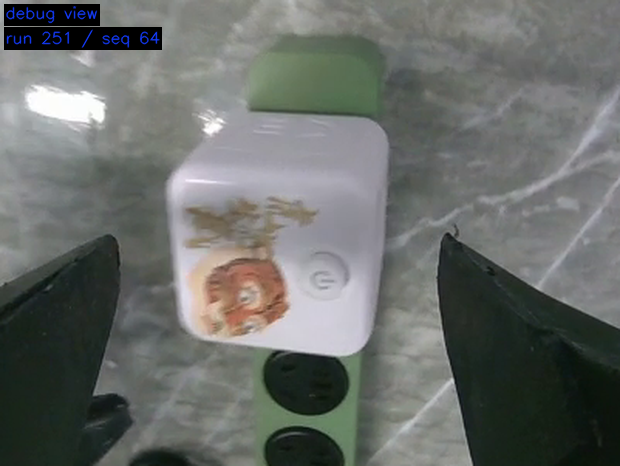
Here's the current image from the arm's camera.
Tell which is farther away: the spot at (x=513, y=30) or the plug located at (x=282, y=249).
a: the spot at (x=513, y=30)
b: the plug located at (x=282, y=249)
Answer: a
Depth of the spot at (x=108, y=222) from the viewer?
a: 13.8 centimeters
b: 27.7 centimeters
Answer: b
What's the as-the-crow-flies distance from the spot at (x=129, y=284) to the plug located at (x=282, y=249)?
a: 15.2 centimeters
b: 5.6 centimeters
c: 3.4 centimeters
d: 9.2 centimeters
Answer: a
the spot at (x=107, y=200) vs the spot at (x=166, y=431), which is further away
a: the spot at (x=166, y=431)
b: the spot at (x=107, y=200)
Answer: a
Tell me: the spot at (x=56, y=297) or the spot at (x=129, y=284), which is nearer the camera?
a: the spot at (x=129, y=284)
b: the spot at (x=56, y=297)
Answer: b
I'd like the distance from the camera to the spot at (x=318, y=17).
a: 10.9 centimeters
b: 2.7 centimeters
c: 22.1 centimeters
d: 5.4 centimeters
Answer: c
